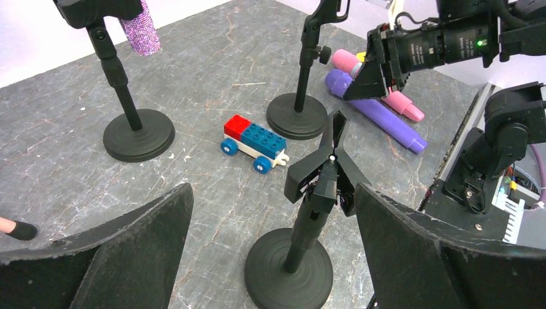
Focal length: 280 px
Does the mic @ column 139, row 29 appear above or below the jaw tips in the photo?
Above.

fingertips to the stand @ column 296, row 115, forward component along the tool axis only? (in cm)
29.7 cm.

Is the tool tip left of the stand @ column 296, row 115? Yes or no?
Yes.

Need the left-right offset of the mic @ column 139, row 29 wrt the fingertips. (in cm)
Left 16.4 cm.

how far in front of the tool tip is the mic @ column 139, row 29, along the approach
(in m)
0.253 m.

